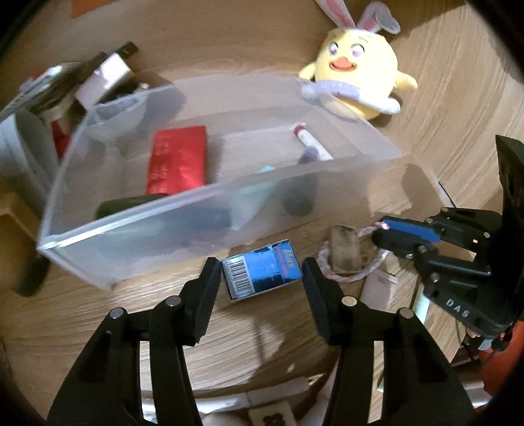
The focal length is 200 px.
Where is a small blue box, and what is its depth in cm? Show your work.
Position in the image: (253, 272)
Edges: (226, 281), (296, 258)
Span in pixels = sqrt((296 - 226)^2 + (281 - 258)^2) = 74 px
Actual span: about 4.5 cm
Distance from the camera = focal length * actual span / span in pixels = 200 * 4.5 / 74 = 12.2 cm
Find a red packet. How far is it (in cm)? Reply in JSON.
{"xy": [177, 163], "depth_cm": 16.6}
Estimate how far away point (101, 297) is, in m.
0.110
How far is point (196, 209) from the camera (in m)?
0.090
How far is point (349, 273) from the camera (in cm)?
14.1
